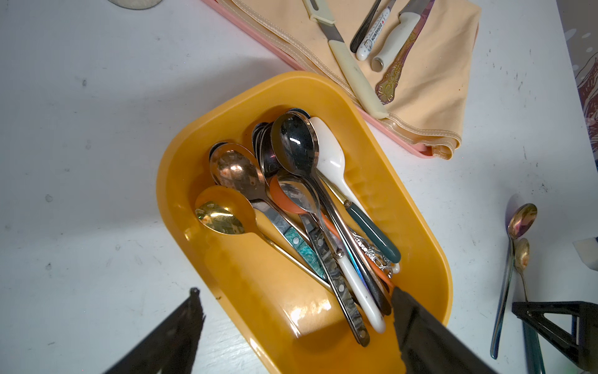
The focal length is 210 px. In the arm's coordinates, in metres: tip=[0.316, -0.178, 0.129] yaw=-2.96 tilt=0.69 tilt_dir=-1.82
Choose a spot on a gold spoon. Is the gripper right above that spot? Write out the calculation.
Gold spoon: pixel (225, 212)
Where the gripper would land: (258, 257)
Gap right in the picture ≈ -0.032 m
Gap up in the picture ≈ 0.040 m
Picture right, in the arm's axes = (cos(yaw), sin(yaw)) = (cos(-2.96), sin(-2.96)) = (-0.984, -0.181)
Picture up, in the arm's axes = (-sin(yaw), cos(yaw)) = (0.181, -0.984)
Move = gap right × picture right + gap up × picture up = -0.032 × (-0.984, -0.181) + 0.040 × (0.181, -0.984) = (0.039, -0.034) m
Target = tip + move = (0.316, -0.178) + (0.039, -0.034) = (0.355, -0.212) m
Distance to move = √(0.039² + (-0.034)²) = 0.052 m
Lined up (within 0.02 m)? 0.052 ≥ 0.02, so no
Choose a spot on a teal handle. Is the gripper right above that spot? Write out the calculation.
Teal handle: pixel (381, 240)
Where the gripper would land: (258, 257)
Gap right in the picture ≈ 0.124 m
Gap up in the picture ≈ 0.012 m
Picture right, in the arm's axes = (cos(yaw), sin(yaw)) = (cos(-2.96), sin(-2.96)) = (-0.984, -0.181)
Picture up, in the arm's axes = (-sin(yaw), cos(yaw)) = (0.181, -0.984)
Move = gap right × picture right + gap up × picture up = 0.124 × (-0.984, -0.181) + 0.012 × (0.181, -0.984) = (-0.120, -0.034) m
Target = tip + move = (0.316, -0.178) + (-0.120, -0.034) = (0.196, -0.212) m
Distance to move = √((-0.120)² + (-0.034)²) = 0.125 m
Lined up (within 0.02 m)? 0.125 ≥ 0.02, so no
